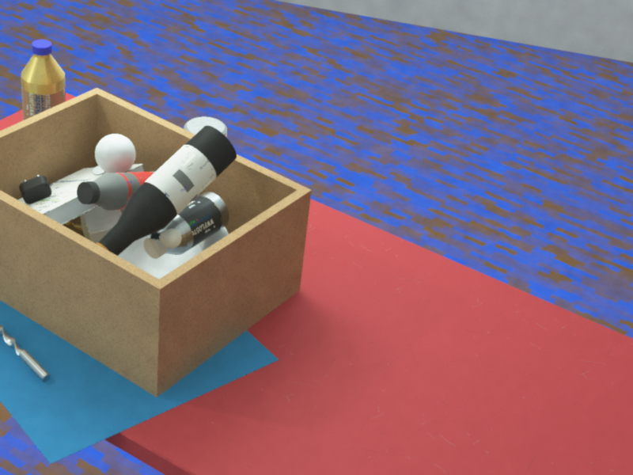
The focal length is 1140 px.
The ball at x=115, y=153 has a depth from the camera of 158 centimetres.
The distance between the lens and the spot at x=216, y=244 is 141 centimetres.
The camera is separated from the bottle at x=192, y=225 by 151 centimetres.
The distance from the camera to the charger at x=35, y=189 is 156 centimetres.
